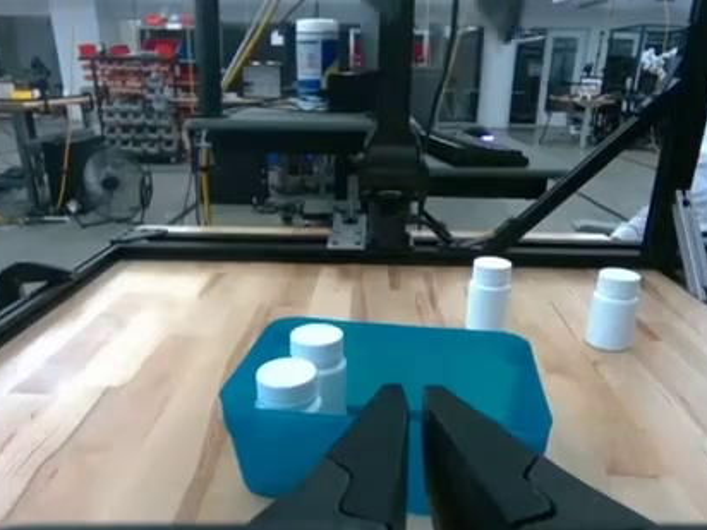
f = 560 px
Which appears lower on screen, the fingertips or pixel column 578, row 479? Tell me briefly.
Pixel column 578, row 479 is lower in the shot.

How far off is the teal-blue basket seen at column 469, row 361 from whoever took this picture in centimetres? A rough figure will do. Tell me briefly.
It's 42 centimetres away.

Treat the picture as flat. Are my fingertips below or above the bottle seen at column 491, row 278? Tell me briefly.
The fingertips appear below the bottle seen at column 491, row 278 in the picture.

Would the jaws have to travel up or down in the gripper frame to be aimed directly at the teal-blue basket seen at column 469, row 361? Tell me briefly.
The gripper should go down.

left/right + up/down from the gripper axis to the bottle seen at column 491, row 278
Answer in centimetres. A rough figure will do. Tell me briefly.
Move the gripper 11 centimetres right and 10 centimetres down.

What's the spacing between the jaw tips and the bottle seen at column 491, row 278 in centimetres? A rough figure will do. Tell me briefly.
Around 44 centimetres to the bottle seen at column 491, row 278.

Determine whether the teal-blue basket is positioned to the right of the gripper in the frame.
yep

